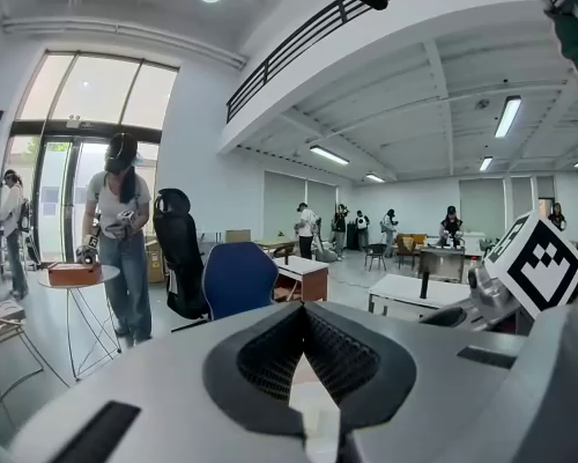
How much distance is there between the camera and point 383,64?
1.194 m

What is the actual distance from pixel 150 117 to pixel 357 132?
4.106 meters

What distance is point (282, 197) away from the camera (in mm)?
4639

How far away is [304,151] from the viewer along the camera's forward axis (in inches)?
151.28

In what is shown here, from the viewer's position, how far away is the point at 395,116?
6.899ft

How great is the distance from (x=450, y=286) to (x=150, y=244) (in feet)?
11.239

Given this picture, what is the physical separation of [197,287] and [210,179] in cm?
289.8

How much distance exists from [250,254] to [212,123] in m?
3.536

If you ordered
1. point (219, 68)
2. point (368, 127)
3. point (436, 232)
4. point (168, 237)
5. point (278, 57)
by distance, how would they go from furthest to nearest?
point (436, 232) → point (219, 68) → point (368, 127) → point (278, 57) → point (168, 237)

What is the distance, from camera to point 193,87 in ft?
9.102

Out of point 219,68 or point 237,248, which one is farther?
point 219,68

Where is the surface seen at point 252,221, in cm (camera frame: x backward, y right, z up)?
(-405.8, -85.6, 22.6)

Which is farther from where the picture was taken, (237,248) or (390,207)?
(390,207)

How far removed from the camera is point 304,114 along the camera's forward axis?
91.64 inches

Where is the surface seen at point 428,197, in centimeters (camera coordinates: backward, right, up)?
(-436.7, 426.2, 99.0)

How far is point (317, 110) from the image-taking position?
222.6 centimetres

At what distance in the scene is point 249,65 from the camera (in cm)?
291.0

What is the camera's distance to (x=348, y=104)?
6.583 ft

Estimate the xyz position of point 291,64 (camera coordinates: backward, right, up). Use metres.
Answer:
(-1.492, 0.005, 1.900)

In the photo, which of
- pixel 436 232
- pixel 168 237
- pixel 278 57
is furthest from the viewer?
pixel 436 232

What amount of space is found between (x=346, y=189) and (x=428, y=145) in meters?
2.969

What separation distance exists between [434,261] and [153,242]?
15.311 feet

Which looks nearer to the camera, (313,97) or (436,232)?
(313,97)
